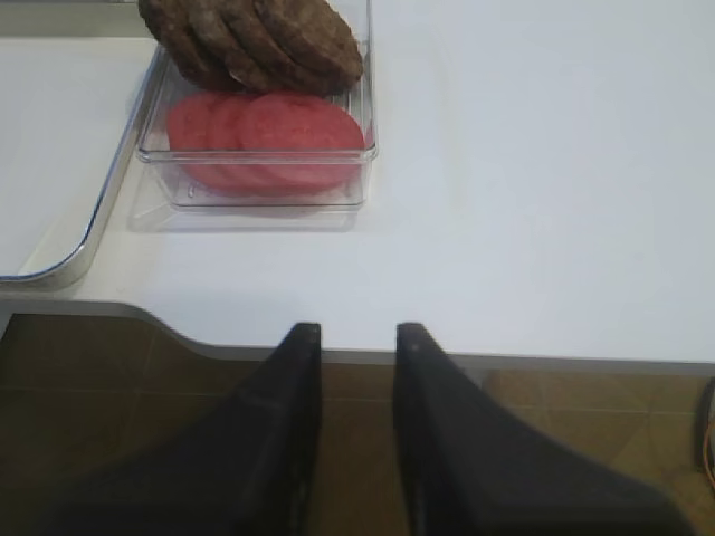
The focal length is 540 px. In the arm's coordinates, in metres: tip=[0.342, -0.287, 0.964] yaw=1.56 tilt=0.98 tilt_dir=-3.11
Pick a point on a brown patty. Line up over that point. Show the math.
Brown patty: pixel (308, 30)
Going straight down, the gripper lands at: (374, 494)
Gap right in the image ≈ -0.037 m
Gap up in the image ≈ 0.270 m
Image right, in the arm's axes = (cos(yaw), sin(yaw)) = (cos(1.56), sin(1.56)) = (0.011, 1.000)
Image up, in the arm's axes = (-sin(yaw), cos(yaw)) = (-1.000, 0.011)
Move = gap right * image right + gap up * image up = -0.037 * (0.011, 1.000) + 0.270 * (-1.000, 0.011) = (-0.270, -0.034) m
Target = tip + move = (0.342, -0.287) + (-0.270, -0.034) = (0.072, -0.321) m
Distance to move = sqrt((-0.270)^2 + (-0.034)^2) = 0.272 m
Lined up already (within 0.02 m)? 0.272 >= 0.02, so no
